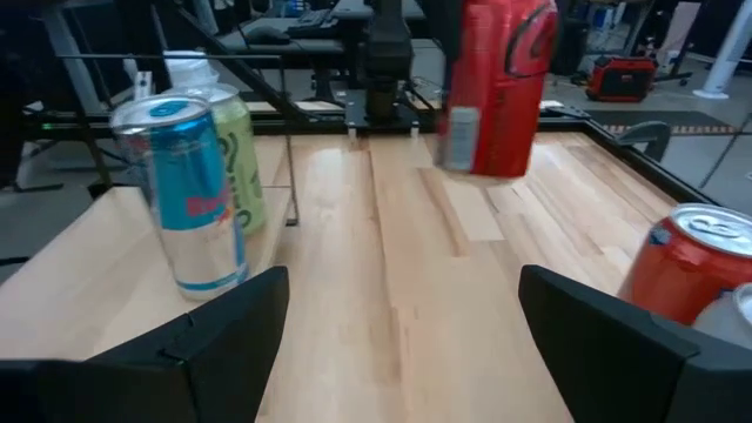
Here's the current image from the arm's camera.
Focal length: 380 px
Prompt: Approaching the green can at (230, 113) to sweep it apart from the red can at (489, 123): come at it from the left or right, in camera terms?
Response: Right.

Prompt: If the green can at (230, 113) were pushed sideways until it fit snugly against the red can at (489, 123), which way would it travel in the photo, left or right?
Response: Right.

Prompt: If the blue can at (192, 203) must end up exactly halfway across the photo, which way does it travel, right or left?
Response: Right.

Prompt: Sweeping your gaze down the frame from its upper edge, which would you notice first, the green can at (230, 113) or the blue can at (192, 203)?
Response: The green can.

